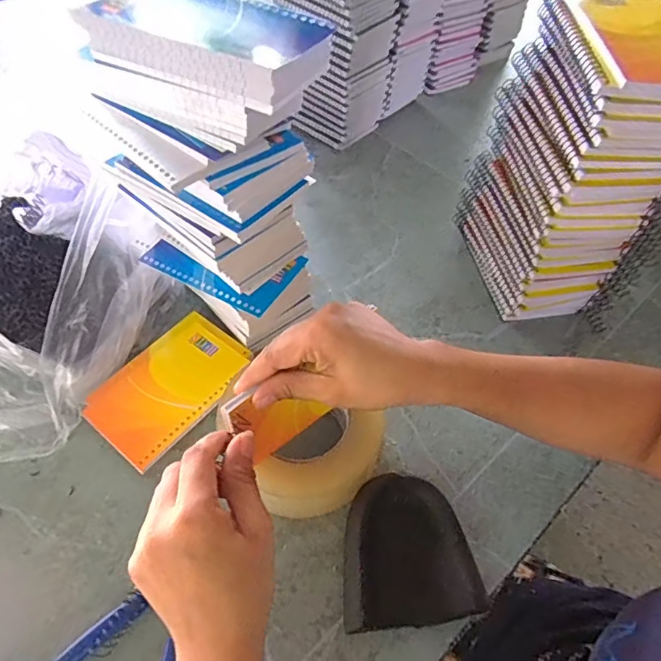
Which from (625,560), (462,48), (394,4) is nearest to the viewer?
(394,4)

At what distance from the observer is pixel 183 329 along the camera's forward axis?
49.3 centimetres

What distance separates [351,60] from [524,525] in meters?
0.531

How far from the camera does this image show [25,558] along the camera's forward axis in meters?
0.382

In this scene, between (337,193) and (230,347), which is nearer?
(230,347)

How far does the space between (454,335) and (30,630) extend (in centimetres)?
42.8

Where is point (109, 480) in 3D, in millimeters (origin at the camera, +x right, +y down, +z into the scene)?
(-182, 123, 420)

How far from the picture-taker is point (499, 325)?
20.81 inches

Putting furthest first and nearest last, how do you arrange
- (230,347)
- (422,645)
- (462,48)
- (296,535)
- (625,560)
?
(625,560)
(462,48)
(230,347)
(296,535)
(422,645)

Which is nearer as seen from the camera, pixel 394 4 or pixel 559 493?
pixel 559 493

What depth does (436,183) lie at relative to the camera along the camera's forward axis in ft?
2.217

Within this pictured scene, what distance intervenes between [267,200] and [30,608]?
34.2cm

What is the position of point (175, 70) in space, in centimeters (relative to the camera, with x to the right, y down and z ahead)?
(-9.3, -15.6, 30.7)

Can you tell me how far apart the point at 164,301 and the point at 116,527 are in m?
0.215

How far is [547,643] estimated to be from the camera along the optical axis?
1.408 feet

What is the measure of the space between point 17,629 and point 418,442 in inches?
13.00

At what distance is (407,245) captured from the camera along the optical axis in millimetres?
595

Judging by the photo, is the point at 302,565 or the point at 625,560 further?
the point at 625,560

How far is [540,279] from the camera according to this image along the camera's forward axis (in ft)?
1.547

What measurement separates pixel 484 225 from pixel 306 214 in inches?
8.19

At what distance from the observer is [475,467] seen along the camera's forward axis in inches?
17.31

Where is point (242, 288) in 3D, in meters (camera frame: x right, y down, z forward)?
(-0.075, -0.036, 0.431)

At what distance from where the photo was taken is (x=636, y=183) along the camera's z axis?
397mm
